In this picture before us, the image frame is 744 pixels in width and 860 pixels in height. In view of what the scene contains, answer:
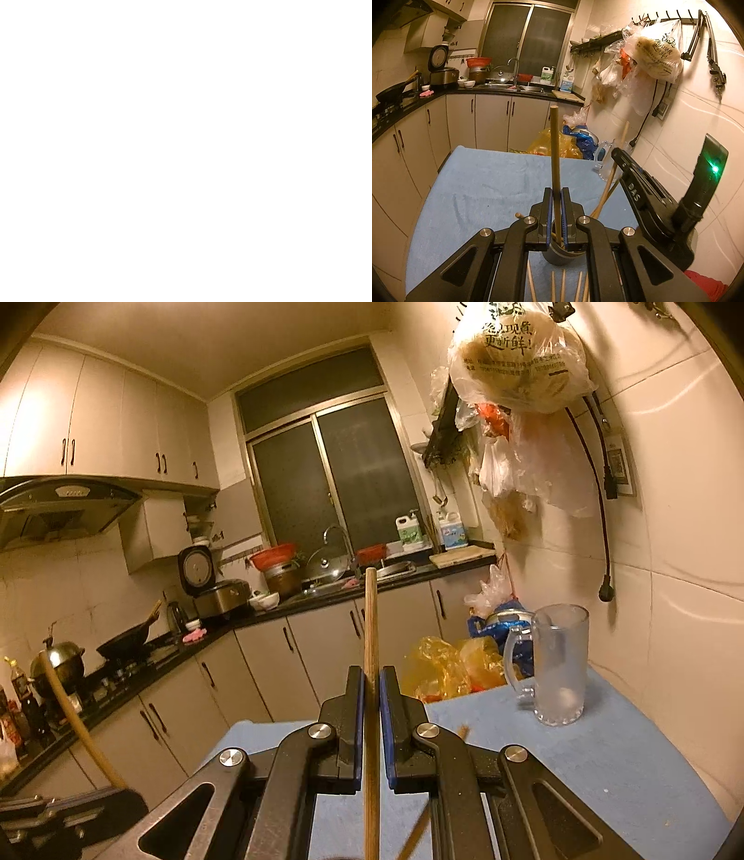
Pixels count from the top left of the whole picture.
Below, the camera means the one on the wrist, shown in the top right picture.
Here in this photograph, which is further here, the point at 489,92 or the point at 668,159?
the point at 489,92

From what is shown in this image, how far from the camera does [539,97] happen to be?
1.277 metres

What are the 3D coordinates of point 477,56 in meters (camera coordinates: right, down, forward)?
(-1.021, -1.269, 1.325)

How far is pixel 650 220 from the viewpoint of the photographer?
8.5 centimetres

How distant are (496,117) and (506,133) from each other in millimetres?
200

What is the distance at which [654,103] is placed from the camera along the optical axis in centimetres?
54.3

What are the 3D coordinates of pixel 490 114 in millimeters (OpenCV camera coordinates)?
(-646, -395, 1269)

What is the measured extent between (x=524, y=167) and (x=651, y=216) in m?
0.425

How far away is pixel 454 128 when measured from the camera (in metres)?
1.255

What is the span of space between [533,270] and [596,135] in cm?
104.3

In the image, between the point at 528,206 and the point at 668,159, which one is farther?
the point at 668,159

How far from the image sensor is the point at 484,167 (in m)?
0.419

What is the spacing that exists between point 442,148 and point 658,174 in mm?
1798

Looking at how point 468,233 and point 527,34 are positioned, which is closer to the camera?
point 468,233

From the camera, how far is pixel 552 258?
215mm

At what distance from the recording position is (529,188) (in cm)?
40.1

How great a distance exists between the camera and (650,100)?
1.798 feet

